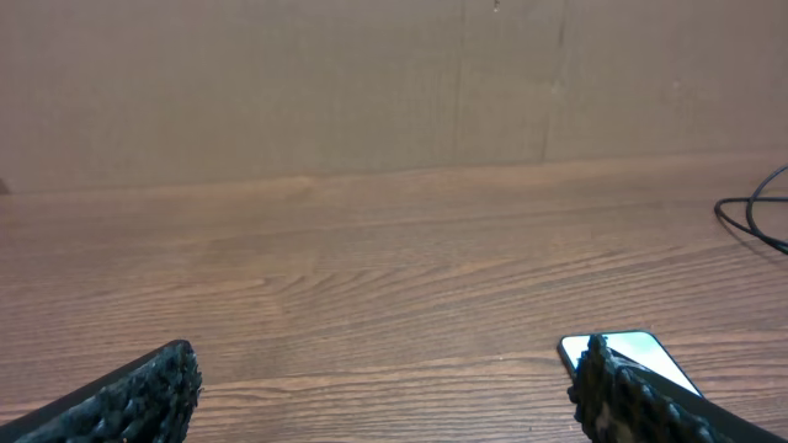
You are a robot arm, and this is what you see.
left or right to line up w/ the phone? Answer in a sentence.
In this image, the phone sits on the gripper's right.
how far in front of the tool tip is the phone, along the approach
Answer in a sentence.
The forward offset of the phone from the gripper's fingertips along the tool axis is 15.7 centimetres.
